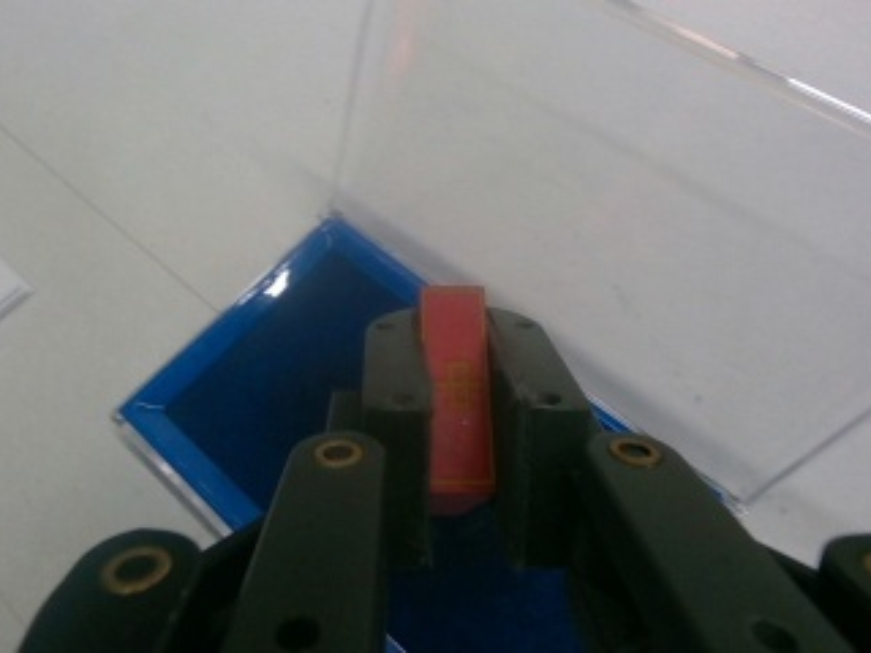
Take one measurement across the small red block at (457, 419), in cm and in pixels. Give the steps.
True span ≈ 3.9 cm
Endpoints: (452, 286), (461, 508)
Span in the image = sqrt((461 - 452)^2 + (508 - 286)^2) = 222 px
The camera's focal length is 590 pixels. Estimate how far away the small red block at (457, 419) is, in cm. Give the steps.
Distance = focal length * true span / span in the image = 590 * 3.9 / 222 = 10.4 cm
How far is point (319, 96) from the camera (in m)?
0.23
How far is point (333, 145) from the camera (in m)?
0.21
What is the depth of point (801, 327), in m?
0.18
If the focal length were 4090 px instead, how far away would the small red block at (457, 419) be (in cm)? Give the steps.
Distance = focal length * true span / span in the image = 4090 * 3.9 / 222 = 71.9 cm
